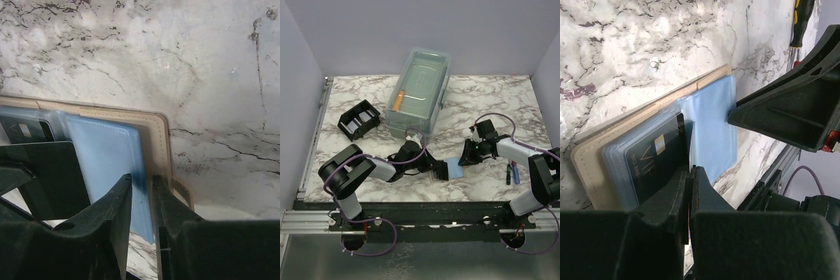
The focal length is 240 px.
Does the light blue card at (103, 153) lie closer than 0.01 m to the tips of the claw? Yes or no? no
